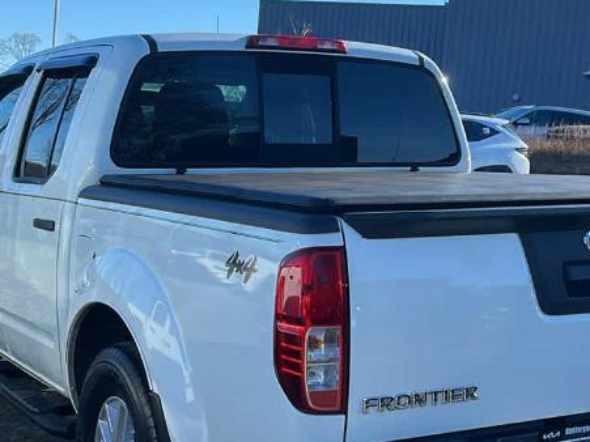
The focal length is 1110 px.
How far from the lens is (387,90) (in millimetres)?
5208

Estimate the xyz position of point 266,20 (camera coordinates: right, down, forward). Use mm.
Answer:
(-1205, -8507, 47536)

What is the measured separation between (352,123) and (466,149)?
721 mm

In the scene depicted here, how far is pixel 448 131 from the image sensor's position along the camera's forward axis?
542 cm

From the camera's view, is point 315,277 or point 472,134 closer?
point 315,277

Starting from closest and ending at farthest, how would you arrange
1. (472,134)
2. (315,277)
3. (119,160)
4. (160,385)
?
1. (315,277)
2. (160,385)
3. (119,160)
4. (472,134)

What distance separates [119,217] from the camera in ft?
13.1

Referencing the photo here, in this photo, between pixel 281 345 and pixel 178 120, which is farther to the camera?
pixel 178 120

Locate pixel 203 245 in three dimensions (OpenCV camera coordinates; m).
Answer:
(-0.28, 0.07, 3.41)

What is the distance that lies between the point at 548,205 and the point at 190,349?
1.18m

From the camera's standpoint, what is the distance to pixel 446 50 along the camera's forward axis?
136ft

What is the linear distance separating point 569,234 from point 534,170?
622 inches

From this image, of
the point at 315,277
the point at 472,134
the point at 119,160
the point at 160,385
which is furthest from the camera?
the point at 472,134

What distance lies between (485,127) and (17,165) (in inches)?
461

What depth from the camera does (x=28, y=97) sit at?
536 centimetres

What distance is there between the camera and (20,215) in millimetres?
5007

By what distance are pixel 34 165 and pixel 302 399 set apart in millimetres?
2421

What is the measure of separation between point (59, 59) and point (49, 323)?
129 centimetres

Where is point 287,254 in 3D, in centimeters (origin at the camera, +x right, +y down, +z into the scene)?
(-2, 9, 304)

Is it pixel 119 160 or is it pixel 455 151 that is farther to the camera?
pixel 455 151

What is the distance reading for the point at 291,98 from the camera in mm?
4920

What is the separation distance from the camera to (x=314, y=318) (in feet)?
9.85

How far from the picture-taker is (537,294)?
10.7 feet
